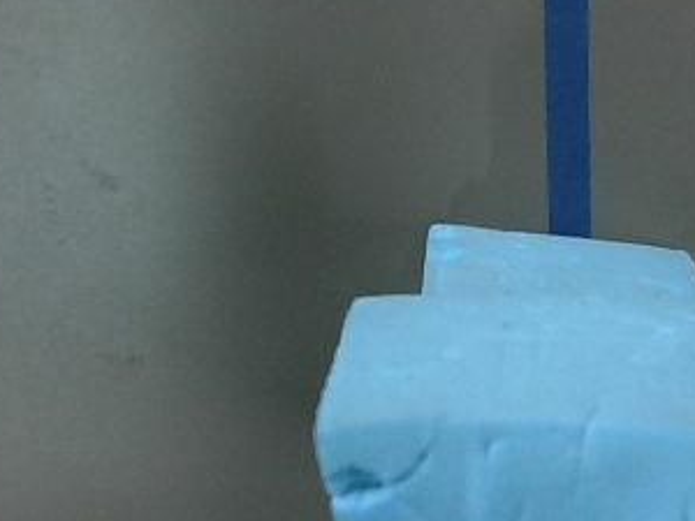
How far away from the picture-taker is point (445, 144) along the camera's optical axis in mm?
250

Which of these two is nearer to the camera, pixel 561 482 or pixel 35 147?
pixel 561 482

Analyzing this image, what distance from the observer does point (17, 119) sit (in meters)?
0.260

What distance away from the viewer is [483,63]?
0.800 feet

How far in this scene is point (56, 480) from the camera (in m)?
0.285

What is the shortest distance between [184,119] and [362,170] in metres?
0.043

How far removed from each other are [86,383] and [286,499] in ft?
0.189

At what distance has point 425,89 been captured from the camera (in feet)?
0.810

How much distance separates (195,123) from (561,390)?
136mm

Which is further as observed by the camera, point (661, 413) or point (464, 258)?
point (464, 258)

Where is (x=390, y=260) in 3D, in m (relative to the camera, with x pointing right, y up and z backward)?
(0.010, 0.000, -0.259)

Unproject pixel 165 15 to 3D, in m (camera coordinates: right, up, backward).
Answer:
(-0.042, 0.056, -0.249)

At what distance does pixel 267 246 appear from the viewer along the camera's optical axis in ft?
0.859

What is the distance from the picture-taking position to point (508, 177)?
0.250m

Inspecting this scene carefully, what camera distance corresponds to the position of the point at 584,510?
14.0 centimetres

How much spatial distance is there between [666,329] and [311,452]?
0.426ft

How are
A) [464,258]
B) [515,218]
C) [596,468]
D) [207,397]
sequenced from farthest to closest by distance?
[207,397] → [515,218] → [464,258] → [596,468]

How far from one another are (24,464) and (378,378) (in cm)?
16.3

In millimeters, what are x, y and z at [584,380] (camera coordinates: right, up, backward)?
(33, -17, -149)

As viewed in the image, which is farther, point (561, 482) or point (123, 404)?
point (123, 404)

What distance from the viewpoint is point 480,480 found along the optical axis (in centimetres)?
14.1

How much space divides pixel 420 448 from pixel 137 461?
0.155 metres

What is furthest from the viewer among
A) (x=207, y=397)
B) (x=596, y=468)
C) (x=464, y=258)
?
(x=207, y=397)
